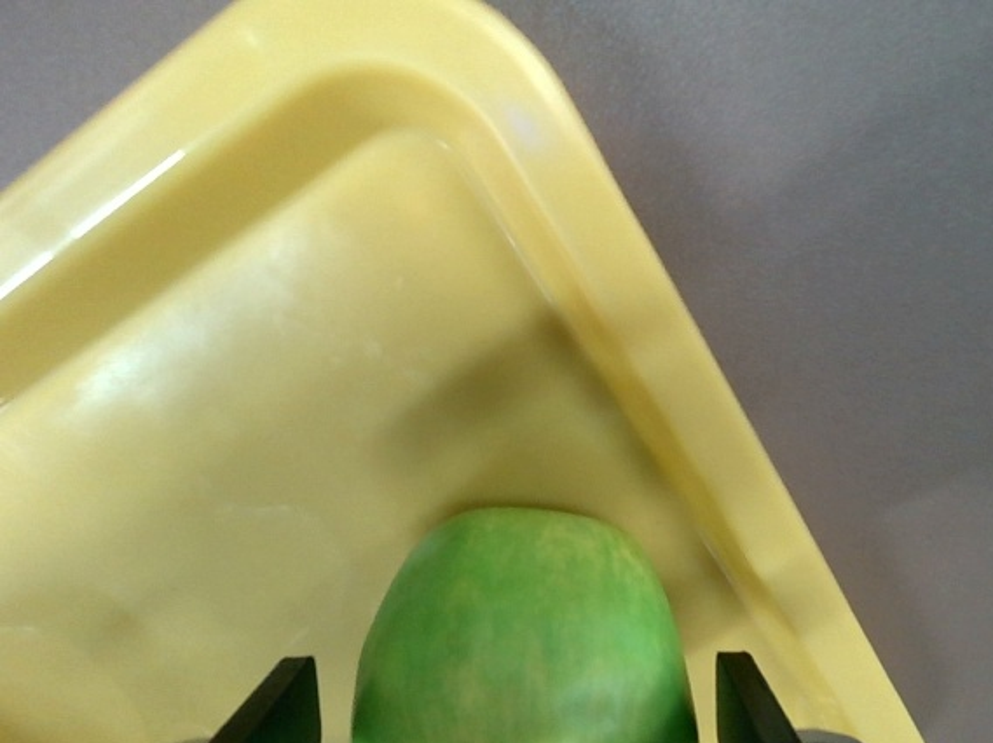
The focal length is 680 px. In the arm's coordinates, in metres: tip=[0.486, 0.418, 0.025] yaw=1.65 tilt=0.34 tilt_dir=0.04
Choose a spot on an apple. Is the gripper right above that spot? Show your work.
Apple: at (520, 707)
Where the gripper would land: (523, 589)
Offset right in the image ≈ 0.003 m
Offset up in the image ≈ 0.024 m (measured in the arm's xy plane; from this camera angle, the point appears below the landing spot)
Image right, in the arm's axes = (cos(yaw), sin(yaw)) = (cos(1.65), sin(1.65)) = (-0.079, 0.997)
Image up, in the arm's axes = (-sin(yaw), cos(yaw)) = (-0.997, -0.079)
Move = offset right × image right + offset up × image up = 0.003 × (-0.079, 0.997) + 0.024 × (-0.997, -0.079) = (-0.024, 0.001) m
Goal = tip + move = (0.486, 0.418) + (-0.024, 0.001) = (0.462, 0.419) m
Length of the move = √((-0.024)² + 0.001²) = 0.024 m
Lined up (within 0.02 m)? 0.024 ≥ 0.02, so no
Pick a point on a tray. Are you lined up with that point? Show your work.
Tray: at (339, 295)
Where the gripper would land: (523, 589)
Offset right in the image ≈ -0.038 m
Offset up in the image ≈ 0.085 m
Image right, in the arm's axes = (cos(yaw), sin(yaw)) = (cos(1.65), sin(1.65)) = (-0.079, 0.997)
Image up, in the arm's axes = (-sin(yaw), cos(yaw)) = (-0.997, -0.079)
Move = offset right × image right + offset up × image up = -0.038 × (-0.079, 0.997) + 0.085 × (-0.997, -0.079) = (-0.082, -0.045) m
Goal = tip + move = (0.486, 0.418) + (-0.082, -0.045) = (0.404, 0.373) m
Length of the move = √((-0.082)² + (-0.045)²) = 0.094 m
Lined up (within 0.02 m)? 0.094 ≥ 0.02, so no
